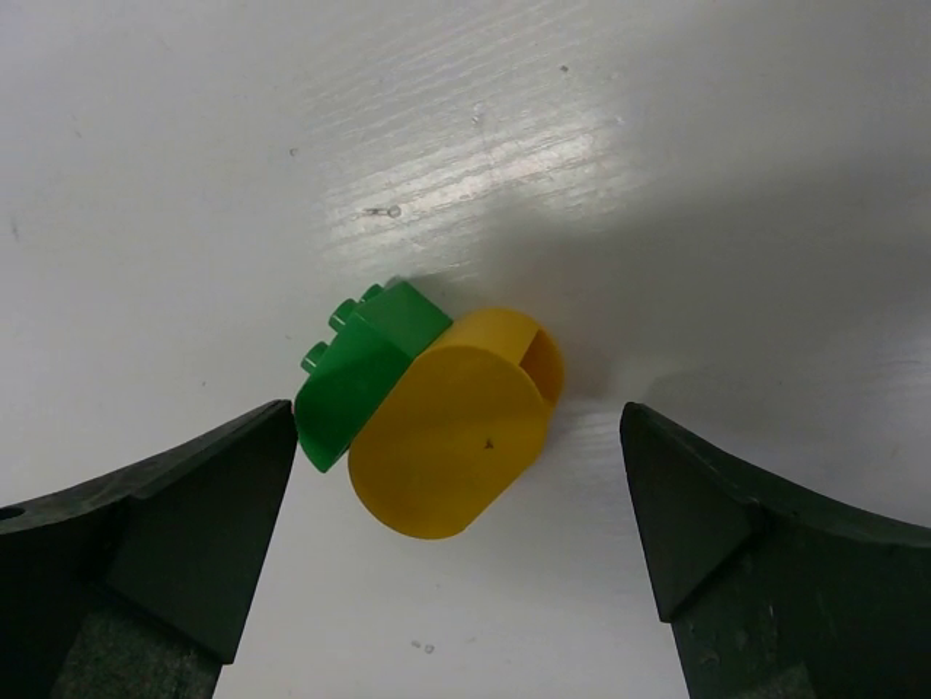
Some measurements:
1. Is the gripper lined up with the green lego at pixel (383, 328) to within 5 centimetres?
yep
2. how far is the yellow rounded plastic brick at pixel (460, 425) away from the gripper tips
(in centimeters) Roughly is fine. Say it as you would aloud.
one centimetre
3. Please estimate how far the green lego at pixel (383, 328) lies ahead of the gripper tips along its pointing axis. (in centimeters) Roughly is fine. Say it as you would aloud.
one centimetre
